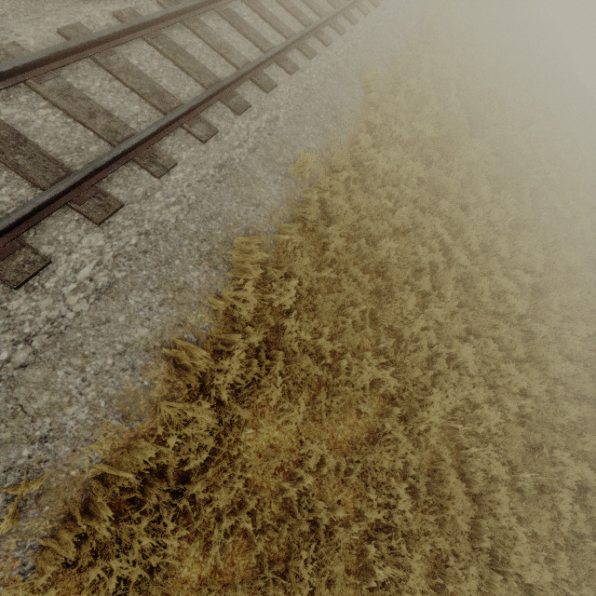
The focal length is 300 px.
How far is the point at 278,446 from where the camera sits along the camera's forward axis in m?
4.23

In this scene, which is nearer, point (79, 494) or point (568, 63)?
point (79, 494)

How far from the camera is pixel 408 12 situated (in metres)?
11.9

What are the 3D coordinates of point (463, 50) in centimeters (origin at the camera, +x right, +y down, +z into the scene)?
(795, -1189, 1434)

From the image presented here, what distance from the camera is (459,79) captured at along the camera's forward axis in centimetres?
1186

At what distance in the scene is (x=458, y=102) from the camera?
10.7 m

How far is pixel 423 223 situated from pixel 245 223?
4.51m

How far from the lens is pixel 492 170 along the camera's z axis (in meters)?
9.98

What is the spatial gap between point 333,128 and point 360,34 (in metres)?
4.66

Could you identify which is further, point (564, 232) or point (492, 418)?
point (564, 232)

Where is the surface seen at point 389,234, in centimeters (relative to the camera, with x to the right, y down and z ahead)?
(209, -145, 679)

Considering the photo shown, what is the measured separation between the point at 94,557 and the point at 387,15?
51.4 feet

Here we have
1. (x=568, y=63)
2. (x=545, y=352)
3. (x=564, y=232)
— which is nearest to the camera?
(x=545, y=352)

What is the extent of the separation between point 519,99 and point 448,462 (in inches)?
713

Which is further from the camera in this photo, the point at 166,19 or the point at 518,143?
the point at 518,143

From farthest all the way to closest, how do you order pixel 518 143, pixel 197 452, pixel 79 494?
pixel 518 143, pixel 197 452, pixel 79 494

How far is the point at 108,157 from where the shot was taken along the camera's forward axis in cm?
373

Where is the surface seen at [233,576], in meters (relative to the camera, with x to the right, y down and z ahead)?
(-0.76, 3.26, 3.48)

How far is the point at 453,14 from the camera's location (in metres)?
15.0

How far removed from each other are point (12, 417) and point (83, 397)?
0.55m

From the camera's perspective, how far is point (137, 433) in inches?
134

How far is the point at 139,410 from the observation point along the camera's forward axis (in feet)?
11.1

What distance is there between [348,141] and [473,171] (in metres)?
4.71
